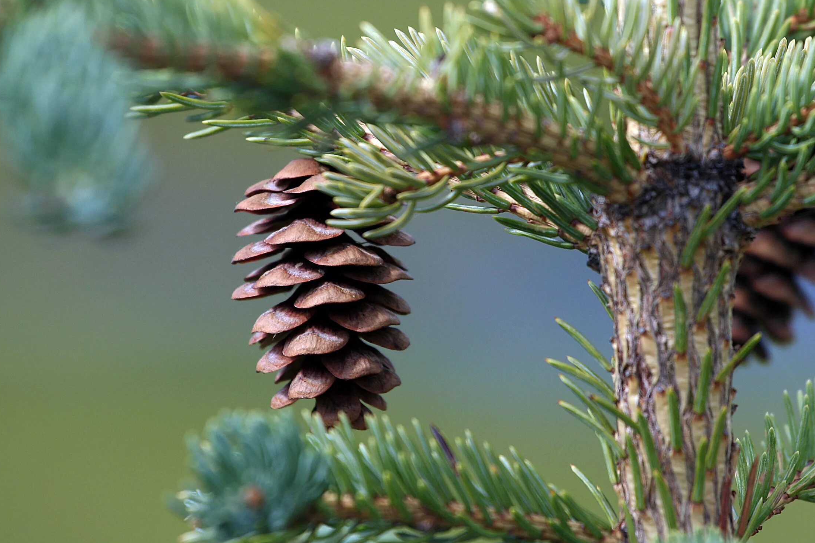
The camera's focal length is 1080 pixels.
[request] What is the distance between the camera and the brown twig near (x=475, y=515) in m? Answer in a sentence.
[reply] The depth of the brown twig near (x=475, y=515) is 0.181 m.
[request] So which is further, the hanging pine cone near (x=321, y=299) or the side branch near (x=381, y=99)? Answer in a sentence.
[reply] Comparing the hanging pine cone near (x=321, y=299) with the side branch near (x=381, y=99), the object at greater depth is the hanging pine cone.
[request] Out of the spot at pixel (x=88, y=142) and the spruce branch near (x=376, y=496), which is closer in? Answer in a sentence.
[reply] From the camera's viewpoint, the closer of the spot at pixel (x=88, y=142) and the spruce branch near (x=376, y=496) is the spot at pixel (x=88, y=142).
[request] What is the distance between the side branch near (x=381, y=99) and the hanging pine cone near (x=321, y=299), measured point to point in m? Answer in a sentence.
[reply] The distance from the side branch near (x=381, y=99) to the hanging pine cone near (x=321, y=299) is 0.065 m.
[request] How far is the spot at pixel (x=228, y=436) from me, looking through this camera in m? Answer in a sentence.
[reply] From where the picture was taken, the spot at pixel (x=228, y=436) is about 0.157 m away.
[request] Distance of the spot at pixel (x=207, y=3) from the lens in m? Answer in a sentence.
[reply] In this image, the depth of the spot at pixel (x=207, y=3) is roughly 0.148 m.
